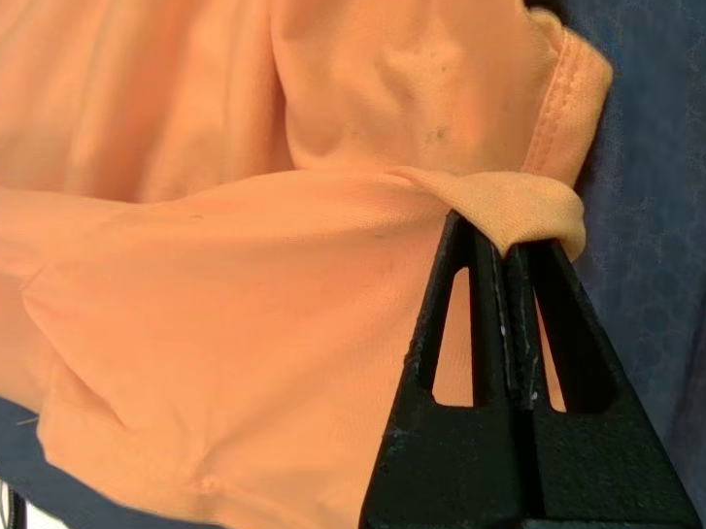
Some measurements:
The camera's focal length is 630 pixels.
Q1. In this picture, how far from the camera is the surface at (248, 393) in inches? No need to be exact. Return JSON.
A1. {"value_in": 7}

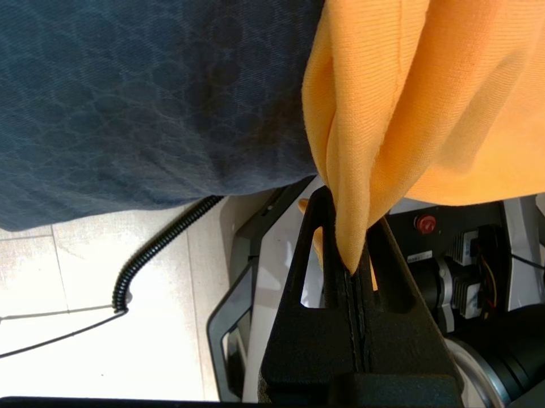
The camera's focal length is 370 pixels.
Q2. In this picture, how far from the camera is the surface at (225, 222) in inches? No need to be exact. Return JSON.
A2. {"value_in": 26}

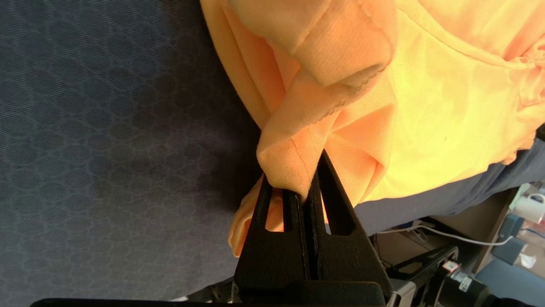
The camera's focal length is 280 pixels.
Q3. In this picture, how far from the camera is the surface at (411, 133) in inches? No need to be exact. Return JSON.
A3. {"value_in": 7}

